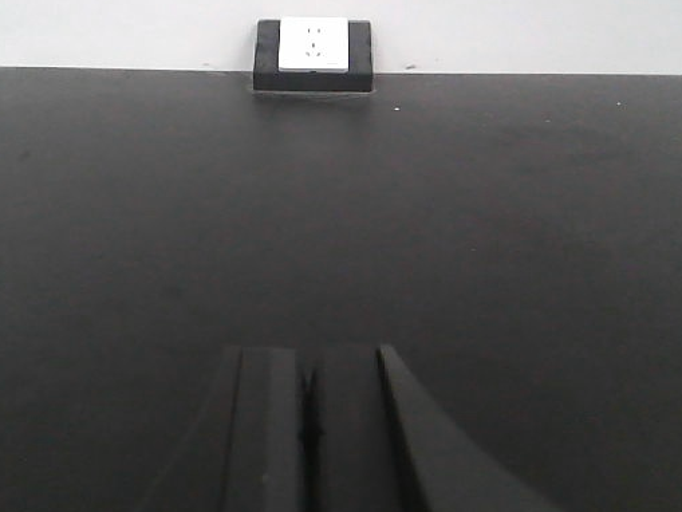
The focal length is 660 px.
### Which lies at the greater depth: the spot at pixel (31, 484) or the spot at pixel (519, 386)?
the spot at pixel (519, 386)

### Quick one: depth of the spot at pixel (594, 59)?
approximately 88.2 cm

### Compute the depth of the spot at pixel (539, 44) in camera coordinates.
approximately 87.1 cm

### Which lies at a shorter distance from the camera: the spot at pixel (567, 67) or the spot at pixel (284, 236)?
the spot at pixel (284, 236)

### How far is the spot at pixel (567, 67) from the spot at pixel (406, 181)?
approximately 43.2 cm

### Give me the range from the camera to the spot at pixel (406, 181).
approximately 58.2 cm

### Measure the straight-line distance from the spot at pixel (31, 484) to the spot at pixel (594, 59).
approximately 83.5 cm

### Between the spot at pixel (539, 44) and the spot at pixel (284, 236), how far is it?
approximately 55.1 cm

